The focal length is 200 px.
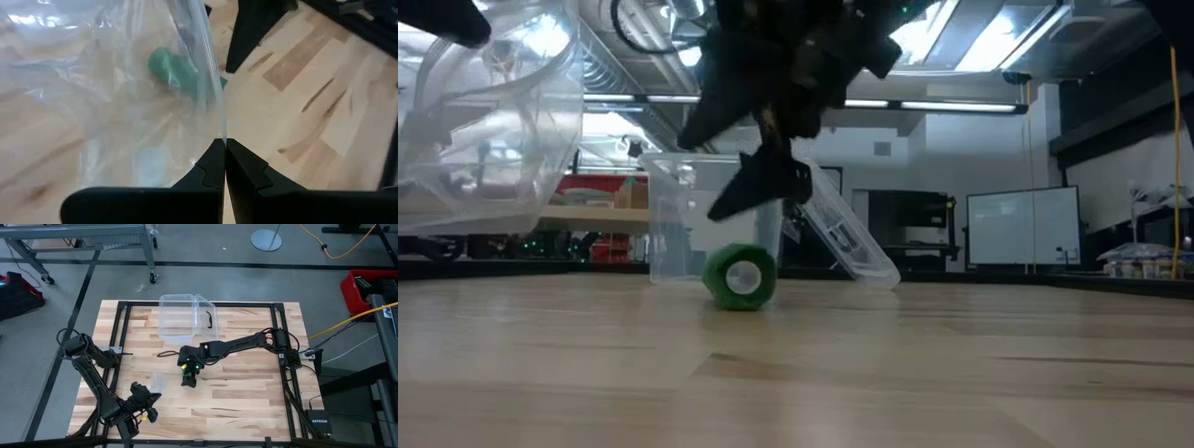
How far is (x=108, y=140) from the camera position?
0.23 meters

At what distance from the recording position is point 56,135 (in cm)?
22.1

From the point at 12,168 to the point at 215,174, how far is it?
0.23 metres

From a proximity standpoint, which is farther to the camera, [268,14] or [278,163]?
[278,163]

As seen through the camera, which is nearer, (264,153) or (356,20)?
(264,153)

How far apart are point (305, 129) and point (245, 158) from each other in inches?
10.53

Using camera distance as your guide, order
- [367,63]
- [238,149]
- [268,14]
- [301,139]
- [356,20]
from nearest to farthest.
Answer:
[238,149] < [268,14] < [301,139] < [367,63] < [356,20]

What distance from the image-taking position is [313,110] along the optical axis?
0.33 meters

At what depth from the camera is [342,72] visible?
0.41 m

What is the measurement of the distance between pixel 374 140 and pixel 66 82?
0.47 m

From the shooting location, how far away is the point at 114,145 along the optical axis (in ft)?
0.75

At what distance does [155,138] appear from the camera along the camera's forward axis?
24.4 centimetres

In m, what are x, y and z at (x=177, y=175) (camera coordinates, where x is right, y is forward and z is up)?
(-0.026, 0.226, -0.069)

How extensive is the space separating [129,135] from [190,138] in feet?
0.24

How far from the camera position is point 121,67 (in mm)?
286

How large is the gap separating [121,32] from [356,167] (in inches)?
16.12

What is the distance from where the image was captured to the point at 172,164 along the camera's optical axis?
0.23m

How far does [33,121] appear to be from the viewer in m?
0.22

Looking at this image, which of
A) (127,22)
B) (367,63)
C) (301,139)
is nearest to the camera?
(301,139)

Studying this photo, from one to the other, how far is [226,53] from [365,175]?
28.2cm

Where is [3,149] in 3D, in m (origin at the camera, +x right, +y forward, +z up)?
(-0.200, 0.202, -0.035)

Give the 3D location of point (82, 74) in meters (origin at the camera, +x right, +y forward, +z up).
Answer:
(-0.159, 0.268, 0.053)

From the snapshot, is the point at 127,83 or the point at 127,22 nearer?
the point at 127,83
